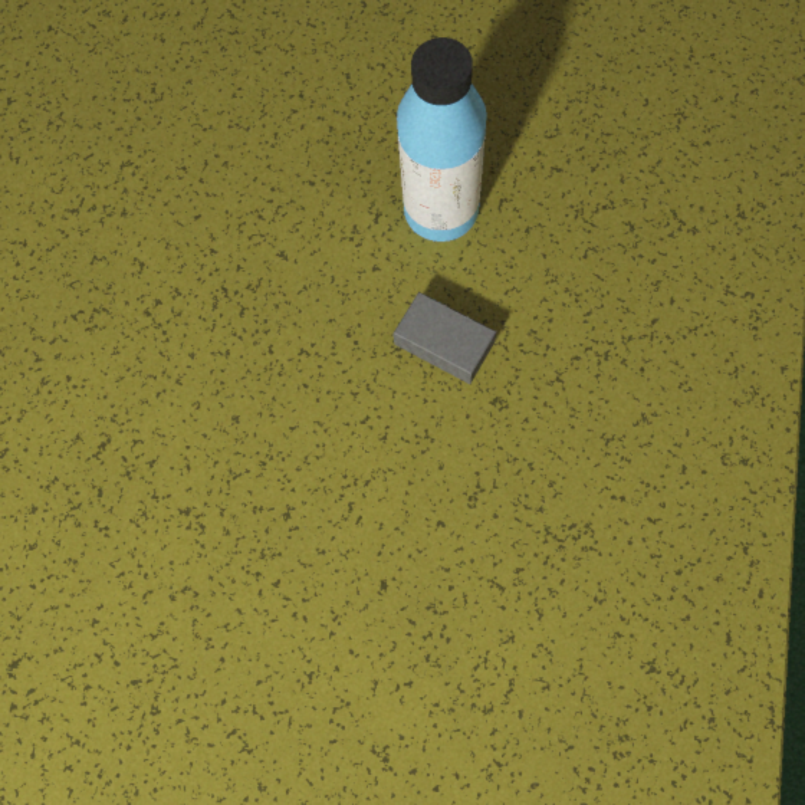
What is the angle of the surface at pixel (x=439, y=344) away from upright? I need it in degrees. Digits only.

90

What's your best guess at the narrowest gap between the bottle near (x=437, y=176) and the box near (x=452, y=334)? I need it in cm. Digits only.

4

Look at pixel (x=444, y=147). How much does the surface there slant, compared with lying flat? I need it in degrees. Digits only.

70

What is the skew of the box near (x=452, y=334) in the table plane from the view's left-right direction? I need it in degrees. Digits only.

30

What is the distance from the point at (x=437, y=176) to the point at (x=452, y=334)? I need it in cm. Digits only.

9

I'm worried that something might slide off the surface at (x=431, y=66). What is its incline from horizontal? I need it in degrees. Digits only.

0

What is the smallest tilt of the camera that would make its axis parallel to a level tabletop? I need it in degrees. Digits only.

73

